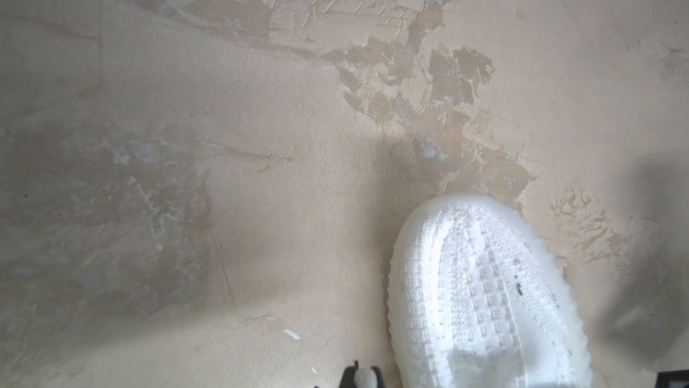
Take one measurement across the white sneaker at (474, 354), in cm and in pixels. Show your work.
Physical size ≈ 10.4 cm
Edge pixels: (401, 373), (582, 328)
Size in pixels = √((582 − 401)² + (373 − 328)²) = 187 px
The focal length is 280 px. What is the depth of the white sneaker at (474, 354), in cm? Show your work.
Distance = focal length × physical size ÷ size in pixels = 280 × 10.4 ÷ 187 = 15.6 cm
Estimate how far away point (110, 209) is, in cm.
12.5
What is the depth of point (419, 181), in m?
0.185
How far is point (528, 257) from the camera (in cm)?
15.7
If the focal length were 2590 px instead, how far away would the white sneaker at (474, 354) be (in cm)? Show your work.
Distance = focal length × physical size ÷ size in pixels = 2590 × 10.4 ÷ 187 = 144.0 cm
